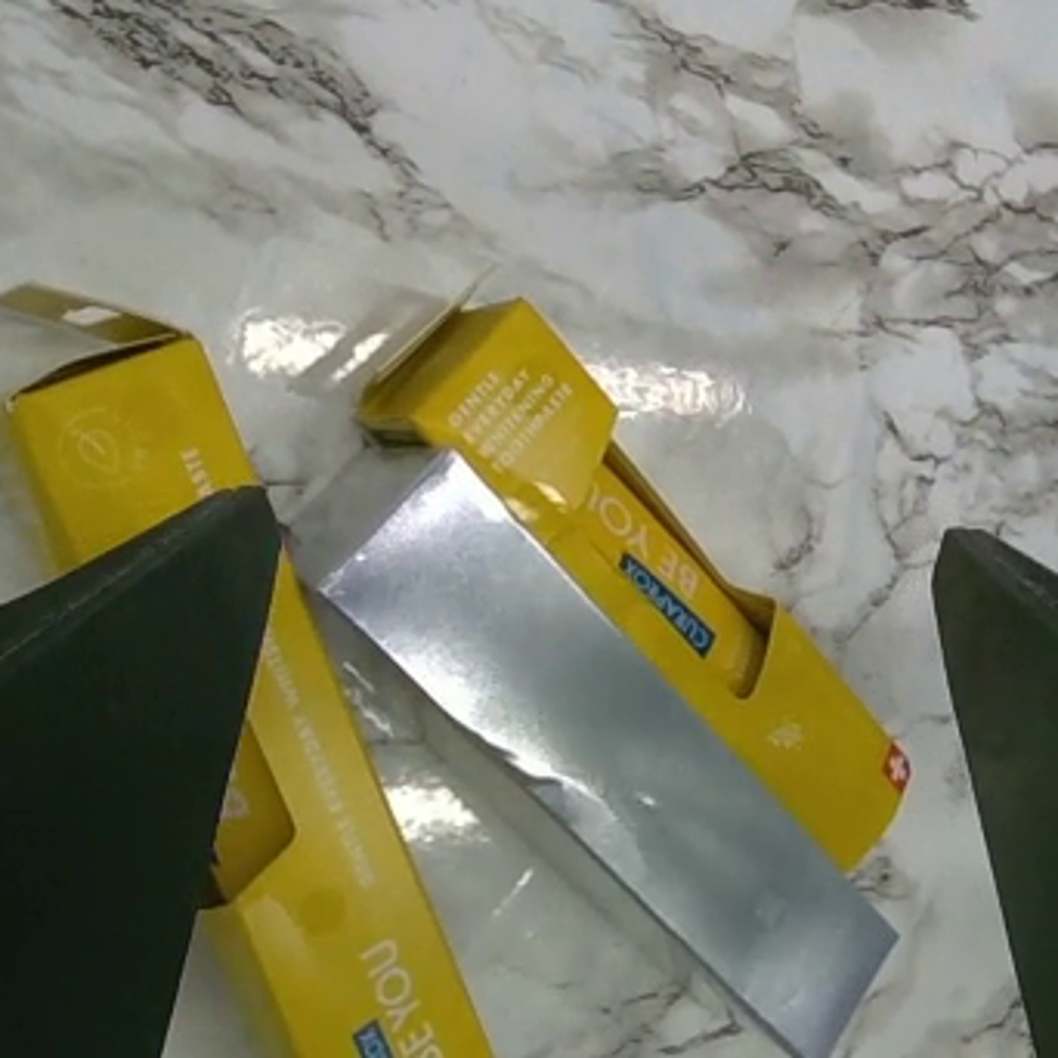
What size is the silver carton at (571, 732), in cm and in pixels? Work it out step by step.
Physical span: about 17.1 cm
Edges: (330, 485), (848, 1017)
Span in the image = sqrt((848 - 330)^2 + (1017 - 485)^2) = 743 px
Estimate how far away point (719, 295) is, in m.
0.322
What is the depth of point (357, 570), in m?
0.220
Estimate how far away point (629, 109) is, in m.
0.308
